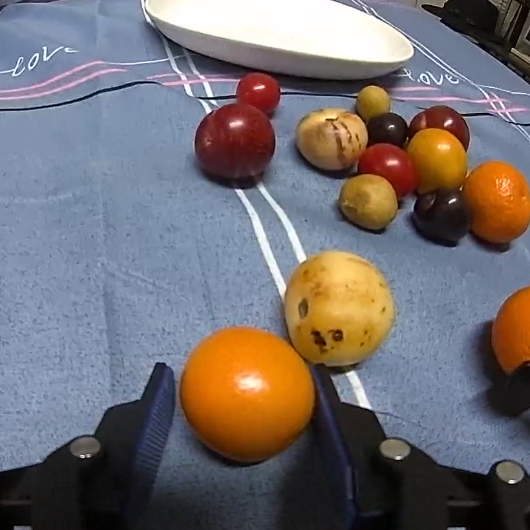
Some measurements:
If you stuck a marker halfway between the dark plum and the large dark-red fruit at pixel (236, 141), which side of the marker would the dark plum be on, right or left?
Right

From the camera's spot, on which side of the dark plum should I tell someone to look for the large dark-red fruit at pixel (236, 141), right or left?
Left

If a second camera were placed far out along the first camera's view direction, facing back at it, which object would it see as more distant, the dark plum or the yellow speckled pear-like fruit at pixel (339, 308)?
The yellow speckled pear-like fruit

